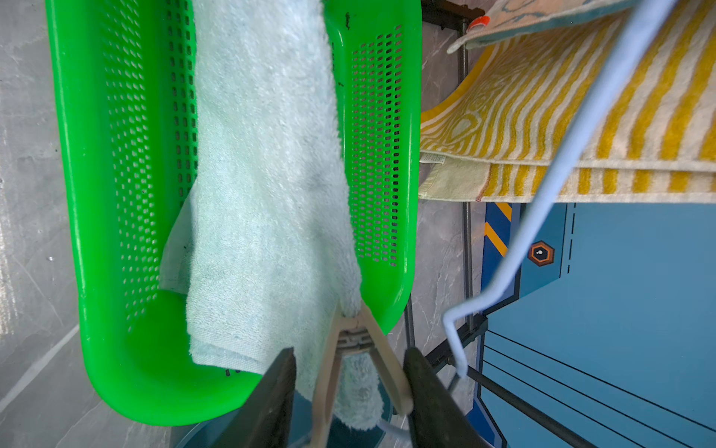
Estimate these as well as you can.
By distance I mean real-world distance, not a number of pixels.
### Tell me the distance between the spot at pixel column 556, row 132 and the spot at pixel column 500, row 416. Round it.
It's about 64 cm.

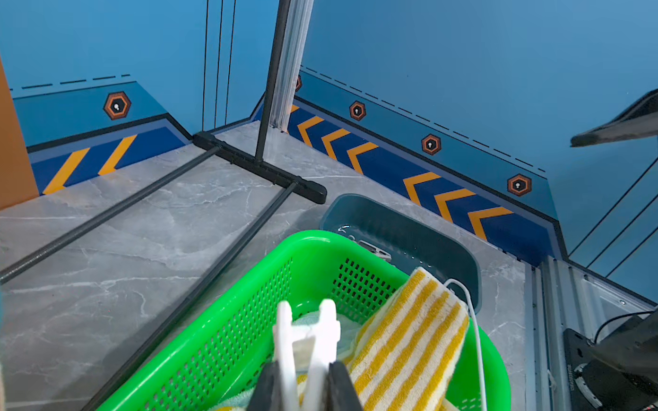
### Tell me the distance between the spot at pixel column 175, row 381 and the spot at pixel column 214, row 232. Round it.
It's about 27 cm.

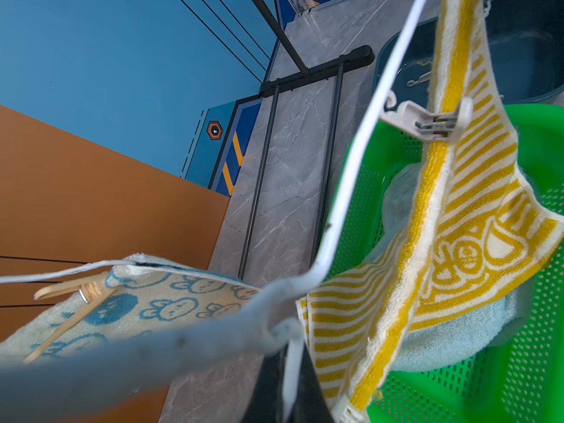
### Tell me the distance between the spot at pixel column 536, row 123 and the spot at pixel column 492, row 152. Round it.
It's about 7 cm.

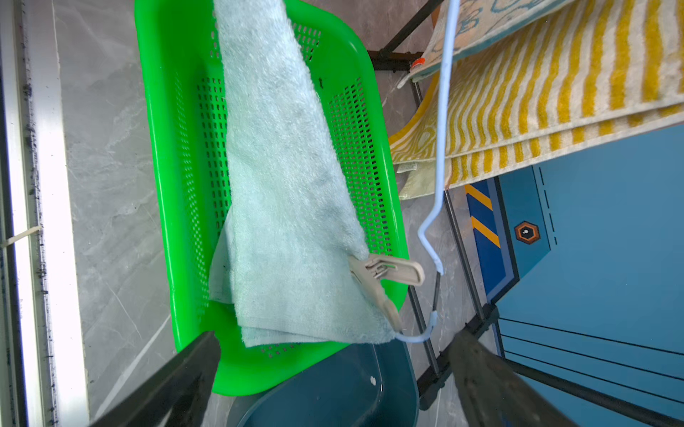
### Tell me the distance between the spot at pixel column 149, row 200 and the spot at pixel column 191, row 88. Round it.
It's about 14 cm.

